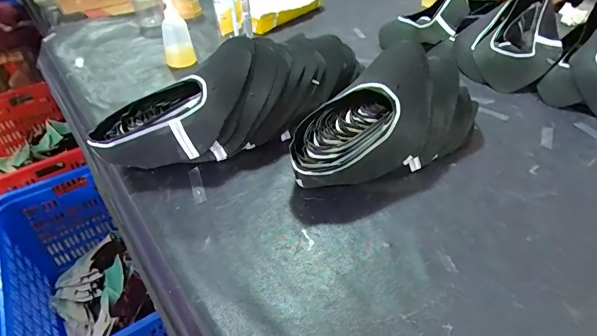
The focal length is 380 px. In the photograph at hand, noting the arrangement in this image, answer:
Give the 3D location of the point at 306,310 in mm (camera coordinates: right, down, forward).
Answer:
(9, 146, 391)

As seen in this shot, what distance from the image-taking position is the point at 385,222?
19.13 inches

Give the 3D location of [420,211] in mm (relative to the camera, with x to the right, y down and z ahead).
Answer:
(161, 57, 499)

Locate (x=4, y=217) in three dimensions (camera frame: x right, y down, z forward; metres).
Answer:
(-0.914, 0.154, 1.180)

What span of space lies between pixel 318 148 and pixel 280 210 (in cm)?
9.7

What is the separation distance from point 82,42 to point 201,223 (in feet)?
2.545

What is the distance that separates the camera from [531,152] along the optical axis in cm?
59.0

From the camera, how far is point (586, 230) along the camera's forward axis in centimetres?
46.3

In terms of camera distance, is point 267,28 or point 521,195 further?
point 267,28

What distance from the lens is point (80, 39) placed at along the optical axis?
1.002 meters

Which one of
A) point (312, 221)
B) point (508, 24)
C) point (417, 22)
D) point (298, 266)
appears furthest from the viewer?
point (417, 22)

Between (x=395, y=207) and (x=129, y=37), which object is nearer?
(x=395, y=207)

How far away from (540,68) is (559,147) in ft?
0.744

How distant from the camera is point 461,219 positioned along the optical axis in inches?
19.07

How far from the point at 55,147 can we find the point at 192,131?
1311 mm

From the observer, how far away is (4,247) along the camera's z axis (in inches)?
42.71

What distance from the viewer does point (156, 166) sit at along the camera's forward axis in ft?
1.845

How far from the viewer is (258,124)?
57.7 centimetres

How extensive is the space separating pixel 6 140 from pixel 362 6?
5.447 feet

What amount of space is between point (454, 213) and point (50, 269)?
1.384 meters

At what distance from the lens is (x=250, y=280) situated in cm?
42.0

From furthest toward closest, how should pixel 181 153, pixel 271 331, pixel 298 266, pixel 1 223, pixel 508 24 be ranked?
1. pixel 1 223
2. pixel 508 24
3. pixel 181 153
4. pixel 298 266
5. pixel 271 331

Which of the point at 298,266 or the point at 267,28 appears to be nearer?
the point at 298,266
